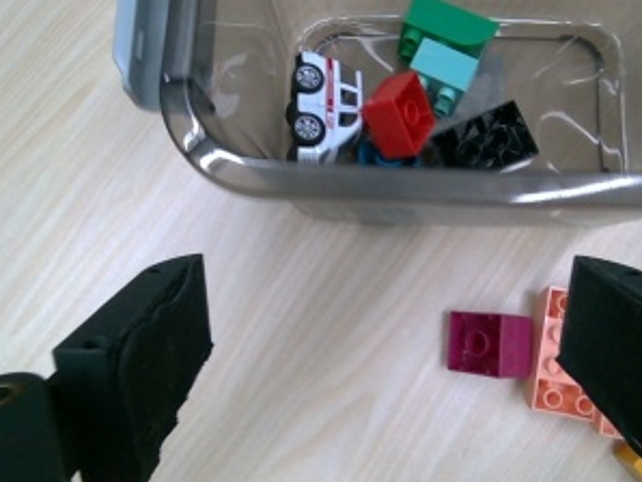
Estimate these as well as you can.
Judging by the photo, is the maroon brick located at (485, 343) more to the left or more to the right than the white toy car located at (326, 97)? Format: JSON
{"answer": "right"}

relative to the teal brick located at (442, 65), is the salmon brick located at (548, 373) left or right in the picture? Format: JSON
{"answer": "right"}

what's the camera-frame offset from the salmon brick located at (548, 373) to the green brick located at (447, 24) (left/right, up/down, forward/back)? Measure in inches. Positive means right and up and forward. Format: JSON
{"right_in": -2.0, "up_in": 7.1, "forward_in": 0.2}

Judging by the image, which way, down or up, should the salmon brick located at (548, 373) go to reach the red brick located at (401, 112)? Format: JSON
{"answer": "up"}

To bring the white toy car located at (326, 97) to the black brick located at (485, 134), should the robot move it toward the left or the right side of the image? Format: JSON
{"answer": "right"}

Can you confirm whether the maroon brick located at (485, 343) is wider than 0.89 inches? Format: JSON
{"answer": true}

